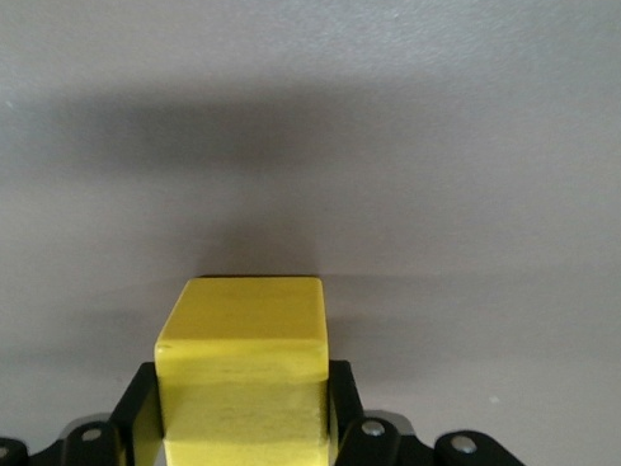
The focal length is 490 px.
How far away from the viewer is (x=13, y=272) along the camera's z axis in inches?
7.34

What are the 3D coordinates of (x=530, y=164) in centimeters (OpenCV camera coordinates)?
(7.6, -2.4, 17.4)

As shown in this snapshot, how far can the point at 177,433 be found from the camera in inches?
5.85

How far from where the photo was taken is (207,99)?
167mm

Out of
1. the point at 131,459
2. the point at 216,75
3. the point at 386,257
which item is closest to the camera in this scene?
the point at 131,459

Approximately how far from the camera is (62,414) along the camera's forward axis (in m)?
0.207

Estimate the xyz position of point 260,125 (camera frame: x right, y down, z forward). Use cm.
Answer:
(-1.7, -3.8, 17.0)

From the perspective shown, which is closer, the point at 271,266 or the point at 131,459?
the point at 131,459

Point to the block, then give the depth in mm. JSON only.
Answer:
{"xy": [241, 338], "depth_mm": 144}

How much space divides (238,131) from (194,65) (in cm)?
2.7

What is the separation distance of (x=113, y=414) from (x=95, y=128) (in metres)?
0.099

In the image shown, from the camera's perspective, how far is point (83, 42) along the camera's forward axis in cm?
16.0

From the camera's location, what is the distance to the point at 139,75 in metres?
0.164

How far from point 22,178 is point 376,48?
0.447 feet

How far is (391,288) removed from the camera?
0.619ft

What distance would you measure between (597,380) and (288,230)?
13.4 cm

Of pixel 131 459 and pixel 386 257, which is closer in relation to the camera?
pixel 131 459

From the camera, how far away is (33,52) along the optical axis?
0.161 m
